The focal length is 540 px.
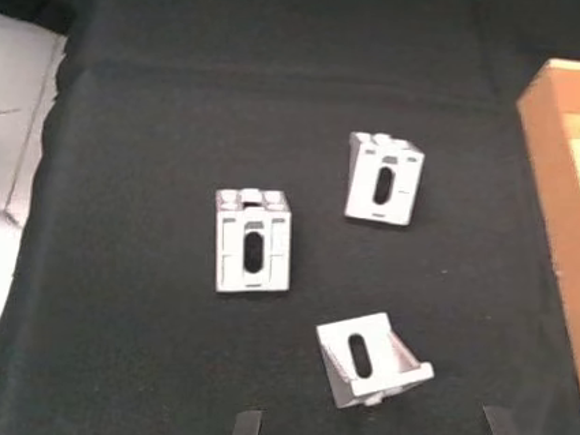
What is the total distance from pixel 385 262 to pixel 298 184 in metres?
0.063

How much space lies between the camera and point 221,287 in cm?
25.8

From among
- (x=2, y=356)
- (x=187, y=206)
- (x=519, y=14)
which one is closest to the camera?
(x=2, y=356)

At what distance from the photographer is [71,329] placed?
0.808 ft

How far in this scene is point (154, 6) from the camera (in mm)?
336

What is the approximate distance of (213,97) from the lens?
0.312 meters

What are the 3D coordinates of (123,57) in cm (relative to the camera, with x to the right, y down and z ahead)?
(-9.4, -9.1, 31.6)

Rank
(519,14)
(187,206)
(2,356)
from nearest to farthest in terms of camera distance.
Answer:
1. (2,356)
2. (187,206)
3. (519,14)

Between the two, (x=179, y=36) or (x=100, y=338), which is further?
(x=179, y=36)

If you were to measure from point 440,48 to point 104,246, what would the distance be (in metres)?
0.244

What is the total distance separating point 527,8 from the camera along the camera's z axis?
15.20 inches

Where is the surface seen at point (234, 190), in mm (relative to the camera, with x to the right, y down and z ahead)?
(-29, -14, 287)

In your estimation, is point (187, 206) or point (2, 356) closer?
point (2, 356)

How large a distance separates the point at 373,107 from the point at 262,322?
149 mm

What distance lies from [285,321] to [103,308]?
3.33 inches

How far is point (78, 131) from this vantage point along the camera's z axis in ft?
0.959

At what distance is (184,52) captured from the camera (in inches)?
12.75

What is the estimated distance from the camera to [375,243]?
28.5 centimetres

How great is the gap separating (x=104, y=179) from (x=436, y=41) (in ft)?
0.748

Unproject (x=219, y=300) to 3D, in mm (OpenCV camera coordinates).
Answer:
(-34, 40, 260)

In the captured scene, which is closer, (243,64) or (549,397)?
(549,397)

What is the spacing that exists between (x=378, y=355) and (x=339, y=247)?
0.060m

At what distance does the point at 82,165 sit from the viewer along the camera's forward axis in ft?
0.930
